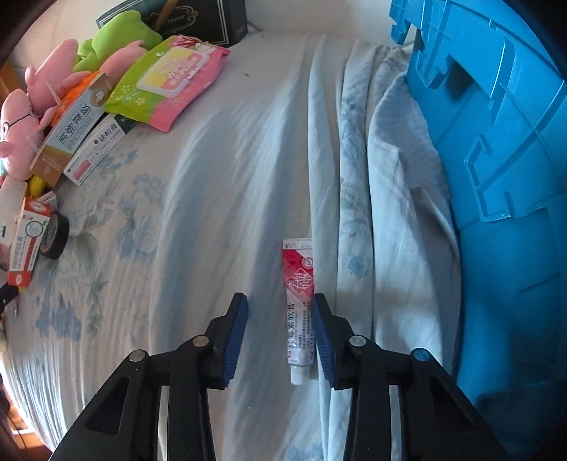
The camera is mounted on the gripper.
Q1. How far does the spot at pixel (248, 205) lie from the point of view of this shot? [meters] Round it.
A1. 0.15 meters.

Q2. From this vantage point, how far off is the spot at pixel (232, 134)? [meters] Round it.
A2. 0.17 meters.

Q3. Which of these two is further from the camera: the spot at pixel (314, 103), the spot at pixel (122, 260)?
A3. The spot at pixel (314, 103).

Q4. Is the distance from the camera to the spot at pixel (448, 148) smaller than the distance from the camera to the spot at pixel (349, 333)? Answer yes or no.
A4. No.

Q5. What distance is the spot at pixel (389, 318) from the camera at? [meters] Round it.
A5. 0.11 meters.

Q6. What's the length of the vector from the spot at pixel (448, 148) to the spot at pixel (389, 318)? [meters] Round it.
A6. 0.16 meters.

